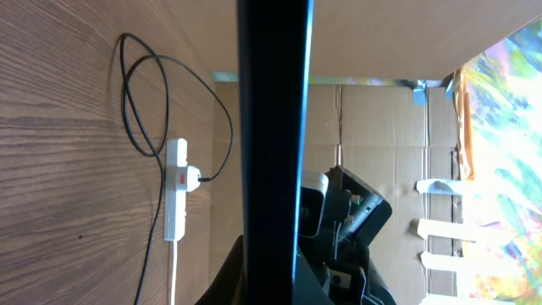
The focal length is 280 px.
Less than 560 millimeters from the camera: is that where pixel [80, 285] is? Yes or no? yes
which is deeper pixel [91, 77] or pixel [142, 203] pixel [142, 203]
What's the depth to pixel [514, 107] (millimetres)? 945 millimeters
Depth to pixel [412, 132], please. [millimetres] 948 millimeters
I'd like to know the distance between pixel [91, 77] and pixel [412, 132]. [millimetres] 939 millimeters
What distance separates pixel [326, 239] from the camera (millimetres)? 205 millimeters
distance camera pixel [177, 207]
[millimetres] 552 millimeters
